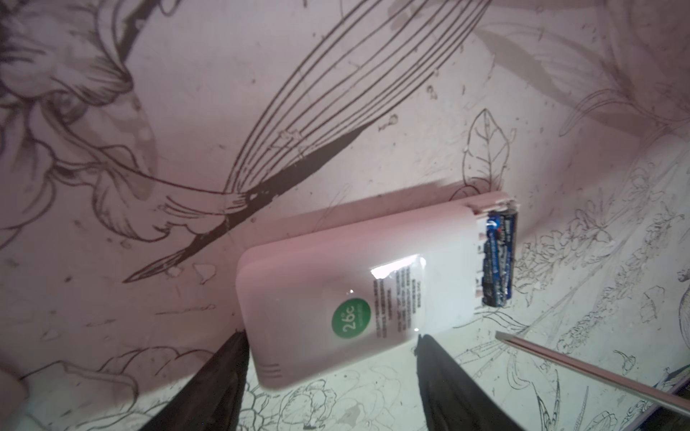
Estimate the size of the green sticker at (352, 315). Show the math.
True span ≈ 1.5 cm
Opposite edges: (341, 337), (361, 299)
Span in the image = √((361 − 341)² + (337 − 299)²) = 43 px
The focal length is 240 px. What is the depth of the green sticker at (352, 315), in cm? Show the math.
Depth = focal length × true span / span in the image = 240 × 1.5 / 43 = 8.4 cm
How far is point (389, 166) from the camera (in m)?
0.102
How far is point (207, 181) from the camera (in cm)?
8.2
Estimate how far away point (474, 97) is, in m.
0.108
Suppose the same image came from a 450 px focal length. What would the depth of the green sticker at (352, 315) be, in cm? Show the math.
Depth = focal length × true span / span in the image = 450 × 1.5 / 43 = 15.7 cm
